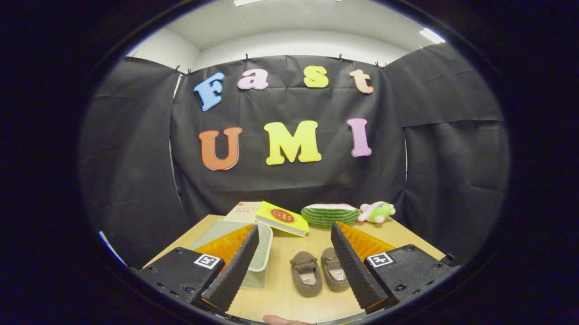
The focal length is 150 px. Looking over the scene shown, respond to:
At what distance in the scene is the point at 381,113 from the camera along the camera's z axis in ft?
2.87

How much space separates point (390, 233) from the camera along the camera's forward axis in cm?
53.4

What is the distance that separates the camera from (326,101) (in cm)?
92.1

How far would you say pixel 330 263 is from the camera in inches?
13.72

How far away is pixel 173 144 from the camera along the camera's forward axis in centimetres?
85.4

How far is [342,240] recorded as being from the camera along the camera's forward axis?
10.3cm

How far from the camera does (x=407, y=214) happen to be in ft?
2.66

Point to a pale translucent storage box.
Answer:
(259, 253)

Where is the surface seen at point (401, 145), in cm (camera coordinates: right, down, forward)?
(79.8, -16.3, 85.6)

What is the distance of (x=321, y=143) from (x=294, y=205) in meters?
0.49

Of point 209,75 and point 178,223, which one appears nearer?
point 178,223

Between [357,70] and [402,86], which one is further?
[357,70]

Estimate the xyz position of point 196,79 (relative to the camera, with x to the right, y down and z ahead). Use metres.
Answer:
(-0.896, -0.901, 0.869)

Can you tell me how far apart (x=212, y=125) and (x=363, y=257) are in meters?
1.12

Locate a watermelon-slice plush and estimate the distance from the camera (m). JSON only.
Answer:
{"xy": [330, 214], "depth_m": 0.629}

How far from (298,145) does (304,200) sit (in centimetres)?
41.0

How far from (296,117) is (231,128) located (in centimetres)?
45.3

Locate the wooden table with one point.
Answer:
[289,298]

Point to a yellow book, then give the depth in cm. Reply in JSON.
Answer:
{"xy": [283, 218], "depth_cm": 66.2}

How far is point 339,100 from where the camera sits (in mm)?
909
